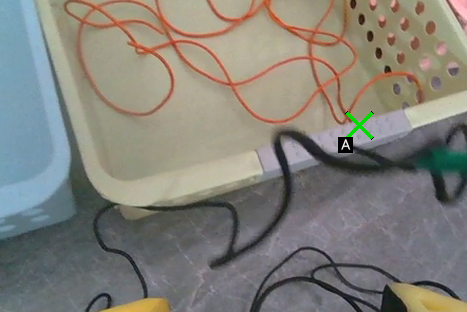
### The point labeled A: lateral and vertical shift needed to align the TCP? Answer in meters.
0.04 to the right, 0.00 up

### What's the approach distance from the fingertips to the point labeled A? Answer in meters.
0.11

